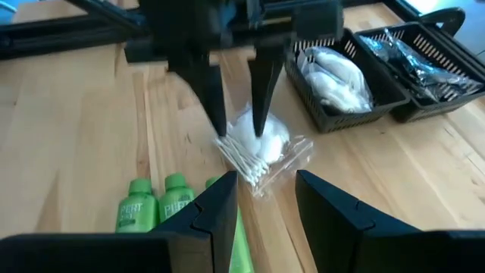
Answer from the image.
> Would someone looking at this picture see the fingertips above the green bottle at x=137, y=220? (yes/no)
Yes.
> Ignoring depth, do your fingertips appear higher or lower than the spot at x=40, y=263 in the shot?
In the shot, the fingertips appear higher than the spot at x=40, y=263.
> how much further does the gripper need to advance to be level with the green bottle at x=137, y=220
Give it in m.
I'd say 0.093 meters.
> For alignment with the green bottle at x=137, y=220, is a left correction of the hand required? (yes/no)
yes
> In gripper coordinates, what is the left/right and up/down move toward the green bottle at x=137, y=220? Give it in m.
Move 0.115 meters to the left and 0.100 meters down.
